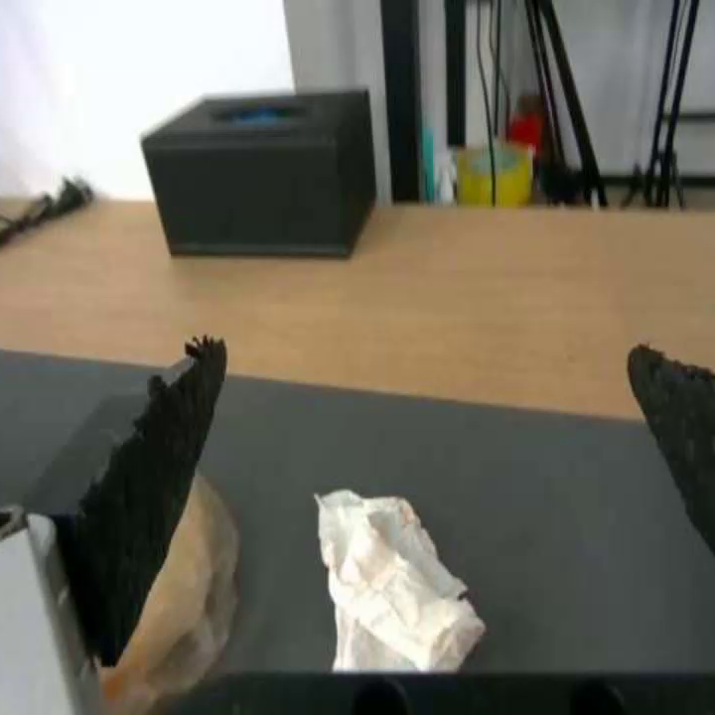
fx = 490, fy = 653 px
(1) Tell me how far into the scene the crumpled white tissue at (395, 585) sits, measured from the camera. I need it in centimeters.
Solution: About 21.2 cm from the camera.
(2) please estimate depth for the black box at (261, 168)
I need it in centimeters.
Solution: Roughly 44.1 cm from the viewpoint.
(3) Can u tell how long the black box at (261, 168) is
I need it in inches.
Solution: I'd guess 8.7 in.
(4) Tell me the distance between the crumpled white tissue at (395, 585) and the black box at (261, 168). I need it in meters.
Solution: Roughly 0.328 m in a straight line.
